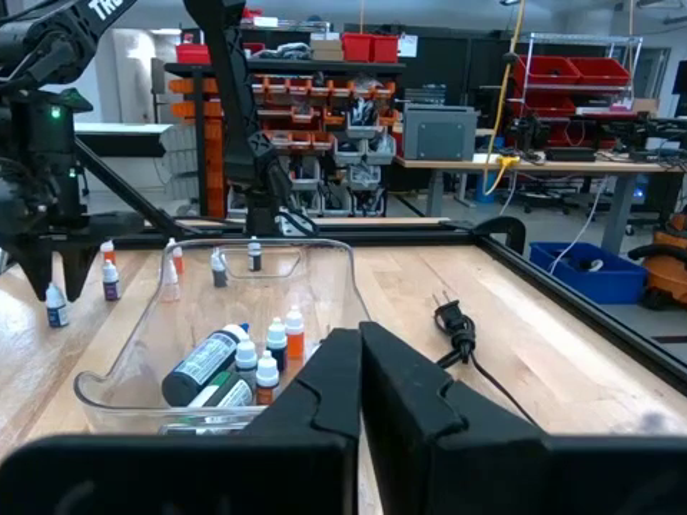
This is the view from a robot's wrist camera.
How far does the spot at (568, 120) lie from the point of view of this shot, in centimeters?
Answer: Roughly 357.4 cm.
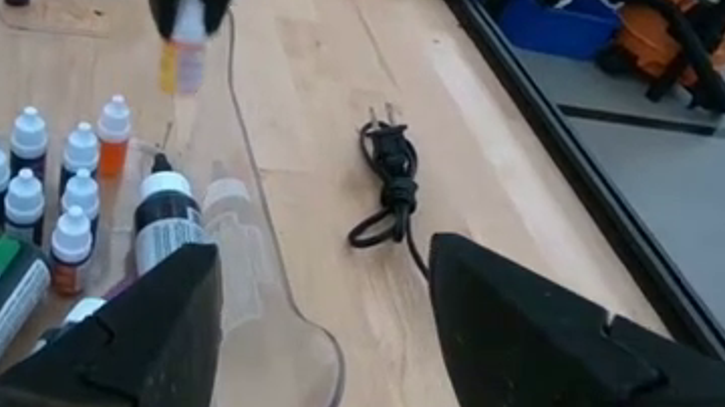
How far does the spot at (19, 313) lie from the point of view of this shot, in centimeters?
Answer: Roughly 25.1 cm.
